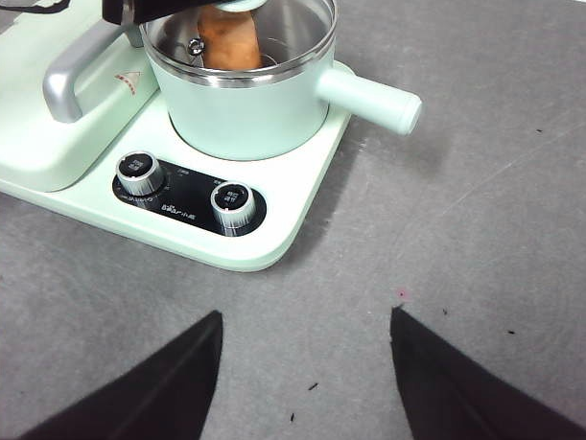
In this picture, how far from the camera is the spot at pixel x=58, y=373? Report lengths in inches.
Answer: 13.4 in
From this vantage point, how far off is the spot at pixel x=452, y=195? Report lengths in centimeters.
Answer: 42.6 cm
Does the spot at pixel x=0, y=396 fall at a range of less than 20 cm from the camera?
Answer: no
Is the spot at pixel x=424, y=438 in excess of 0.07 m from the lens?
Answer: yes
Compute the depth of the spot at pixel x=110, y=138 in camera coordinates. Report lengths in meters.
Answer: 0.391 m
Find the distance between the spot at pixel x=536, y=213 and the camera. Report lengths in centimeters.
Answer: 41.0 cm
